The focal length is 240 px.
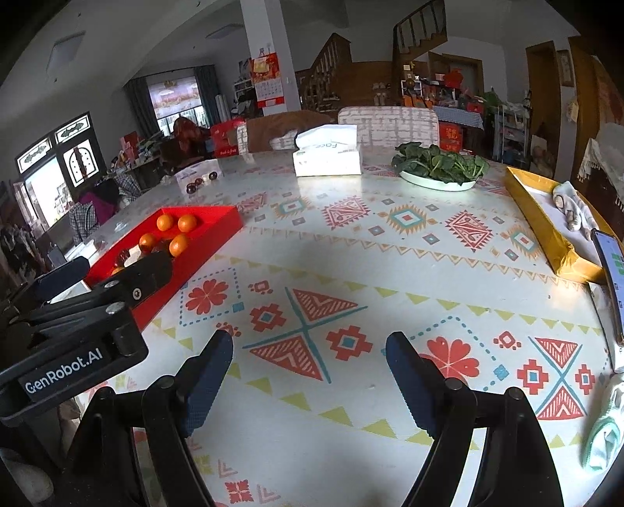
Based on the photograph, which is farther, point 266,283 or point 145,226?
point 145,226

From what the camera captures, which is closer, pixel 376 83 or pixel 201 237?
pixel 201 237

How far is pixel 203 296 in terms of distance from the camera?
0.25 metres

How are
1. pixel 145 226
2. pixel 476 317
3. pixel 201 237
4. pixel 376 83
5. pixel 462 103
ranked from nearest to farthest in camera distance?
pixel 476 317
pixel 201 237
pixel 145 226
pixel 462 103
pixel 376 83

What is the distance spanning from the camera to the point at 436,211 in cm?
31.5

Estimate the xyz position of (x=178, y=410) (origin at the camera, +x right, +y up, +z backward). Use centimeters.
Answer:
(-4.3, -4.7, -6.1)

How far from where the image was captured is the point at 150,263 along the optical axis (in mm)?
100

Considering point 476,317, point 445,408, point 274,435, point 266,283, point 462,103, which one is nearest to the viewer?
point 445,408

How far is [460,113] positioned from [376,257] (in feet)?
9.30

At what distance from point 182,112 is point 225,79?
1.68 meters

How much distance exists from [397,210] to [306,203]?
0.15m

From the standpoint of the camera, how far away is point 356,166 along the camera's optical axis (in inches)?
17.49

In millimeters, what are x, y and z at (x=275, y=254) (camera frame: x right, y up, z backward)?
(-40, 19, -292)

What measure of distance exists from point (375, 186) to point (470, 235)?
8.02 inches

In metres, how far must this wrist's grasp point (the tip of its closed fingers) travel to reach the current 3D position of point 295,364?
0.06

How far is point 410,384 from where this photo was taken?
0.262 ft

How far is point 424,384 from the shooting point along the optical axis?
7.1 cm

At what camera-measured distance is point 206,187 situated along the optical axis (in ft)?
1.93

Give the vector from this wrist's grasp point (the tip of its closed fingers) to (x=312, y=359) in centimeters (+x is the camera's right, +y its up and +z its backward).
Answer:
(0.2, -3.4, -4.8)

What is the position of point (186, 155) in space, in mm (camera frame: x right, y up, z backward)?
(-1909, 1787, -3086)

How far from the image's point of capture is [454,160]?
0.34 m

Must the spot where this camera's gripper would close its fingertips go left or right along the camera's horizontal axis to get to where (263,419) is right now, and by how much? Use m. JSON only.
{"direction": "left", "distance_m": 0.033}

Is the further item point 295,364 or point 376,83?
point 376,83

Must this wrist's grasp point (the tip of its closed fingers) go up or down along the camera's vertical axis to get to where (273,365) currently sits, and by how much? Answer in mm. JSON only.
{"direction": "down", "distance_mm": 39}

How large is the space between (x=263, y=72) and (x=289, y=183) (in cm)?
255.9

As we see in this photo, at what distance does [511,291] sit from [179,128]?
408.1 centimetres

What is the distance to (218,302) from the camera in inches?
9.52
